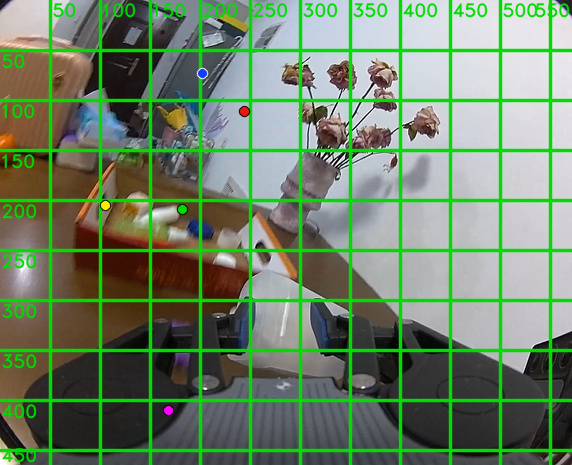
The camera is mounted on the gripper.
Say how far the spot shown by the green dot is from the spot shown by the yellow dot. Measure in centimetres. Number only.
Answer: 17.2
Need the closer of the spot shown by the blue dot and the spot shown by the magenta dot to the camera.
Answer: spot shown by the magenta dot
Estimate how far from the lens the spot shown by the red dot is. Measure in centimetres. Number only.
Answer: 183.3
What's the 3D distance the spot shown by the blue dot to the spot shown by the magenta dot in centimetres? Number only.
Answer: 324.5
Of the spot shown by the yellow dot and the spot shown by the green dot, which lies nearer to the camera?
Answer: spot shown by the yellow dot
